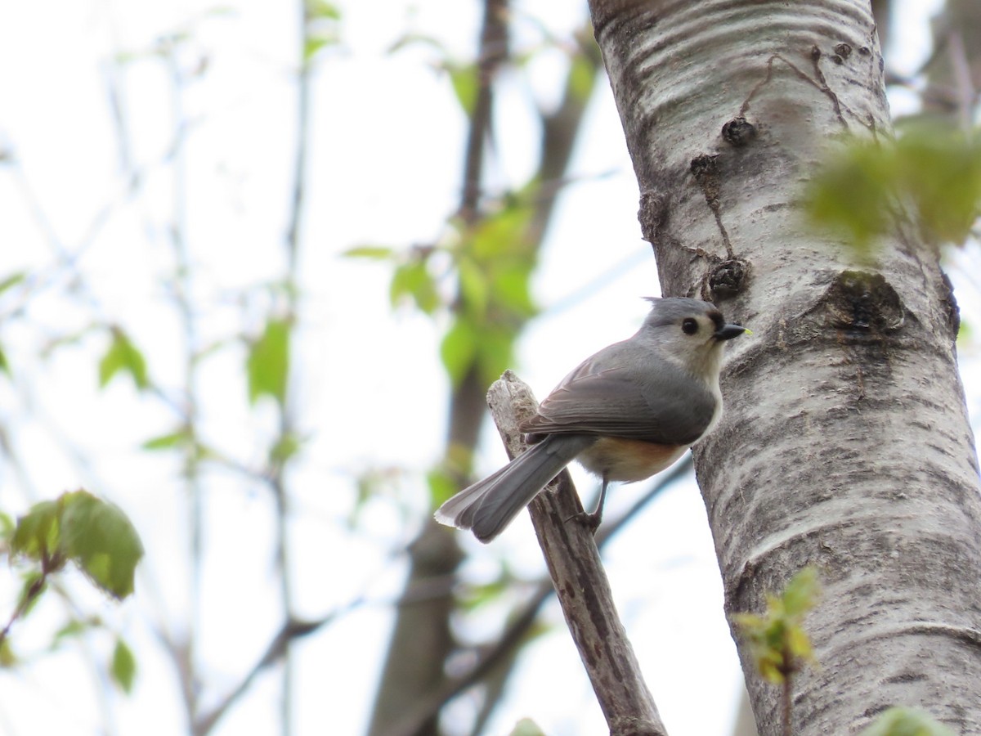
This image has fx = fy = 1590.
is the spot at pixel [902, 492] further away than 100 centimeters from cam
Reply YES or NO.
NO.
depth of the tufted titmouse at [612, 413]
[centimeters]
That's 75.6 centimeters.
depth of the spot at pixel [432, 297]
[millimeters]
Its depth is about 994 millimeters.
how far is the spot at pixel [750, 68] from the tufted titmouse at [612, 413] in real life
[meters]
roughly 0.215 meters
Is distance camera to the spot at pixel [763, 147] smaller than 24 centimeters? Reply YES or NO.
NO.
